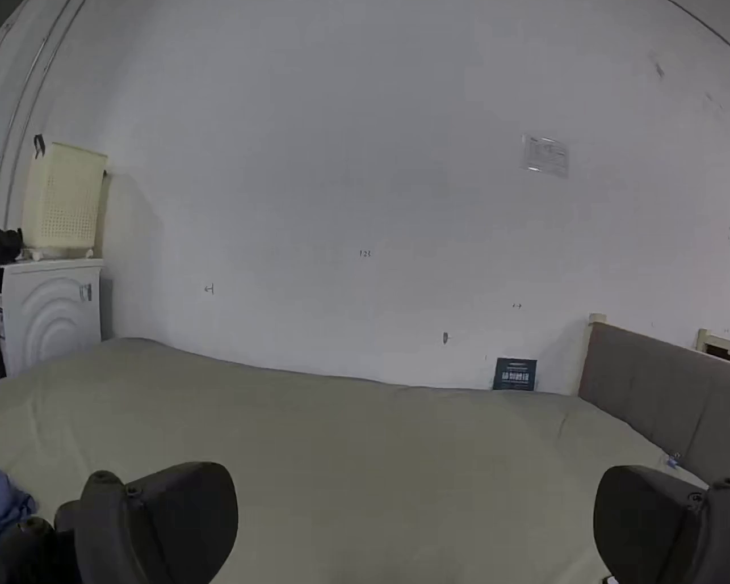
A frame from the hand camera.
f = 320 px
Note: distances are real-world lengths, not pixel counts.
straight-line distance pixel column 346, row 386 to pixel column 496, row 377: 599 mm
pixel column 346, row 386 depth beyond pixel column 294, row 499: 604 mm
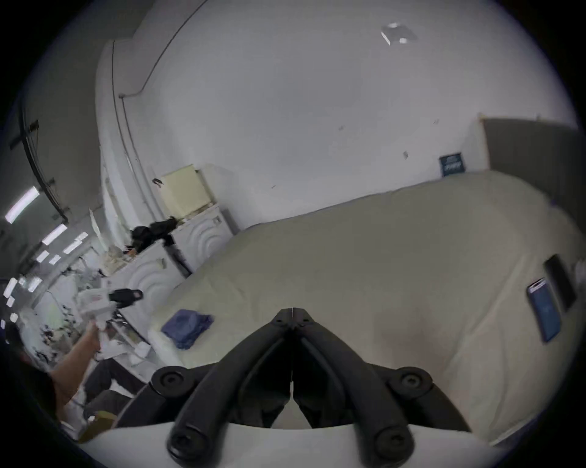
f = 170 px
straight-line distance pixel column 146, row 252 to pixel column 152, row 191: 1232 mm
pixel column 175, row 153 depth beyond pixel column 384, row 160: 661 mm
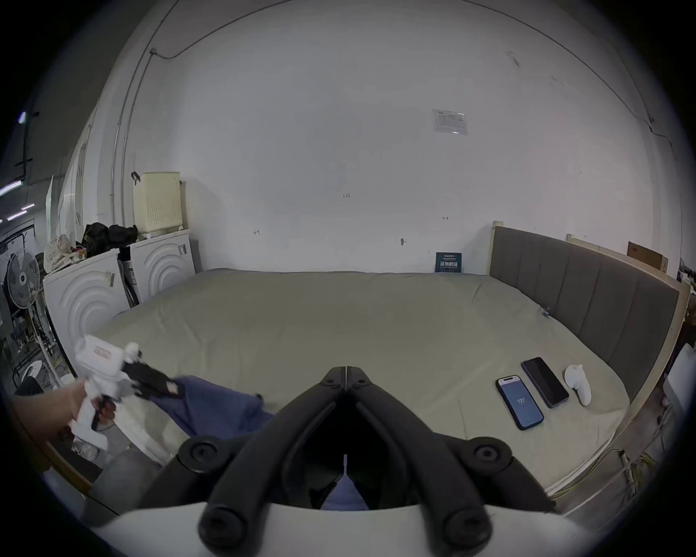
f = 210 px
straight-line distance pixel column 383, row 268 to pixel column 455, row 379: 944 mm
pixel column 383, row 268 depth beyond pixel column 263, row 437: 1243 mm
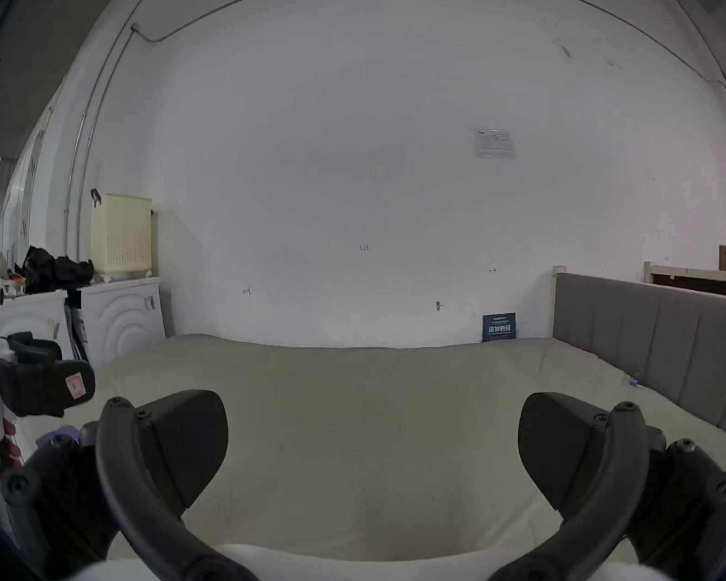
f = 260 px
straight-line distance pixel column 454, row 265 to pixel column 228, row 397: 1065 mm
